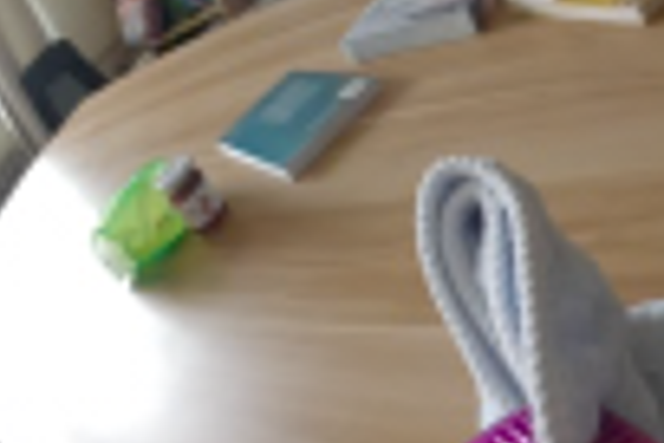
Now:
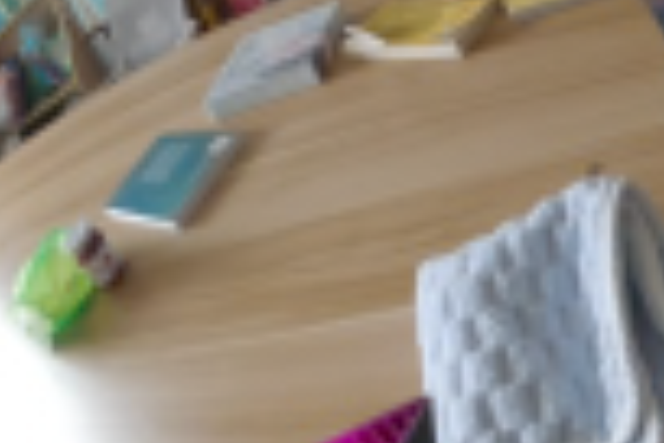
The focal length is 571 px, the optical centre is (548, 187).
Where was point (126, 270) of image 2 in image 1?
[225, 215]
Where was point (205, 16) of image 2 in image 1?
out of view
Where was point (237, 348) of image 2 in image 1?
[331, 334]
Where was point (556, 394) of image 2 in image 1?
out of view
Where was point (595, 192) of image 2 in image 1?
moved
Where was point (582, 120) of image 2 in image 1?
out of view
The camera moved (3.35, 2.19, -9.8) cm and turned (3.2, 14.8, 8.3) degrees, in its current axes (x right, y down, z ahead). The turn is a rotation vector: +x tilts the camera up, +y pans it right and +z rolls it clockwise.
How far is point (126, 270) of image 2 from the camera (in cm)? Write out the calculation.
Same point in image 1: (225, 215)
Lens distortion: too large to triangulate
Depth by eye ~ 59.7 cm
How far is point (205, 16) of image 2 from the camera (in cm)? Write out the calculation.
Same point in image 1: out of view, so can't triangulate
Depth by eye ~ 200.6 cm
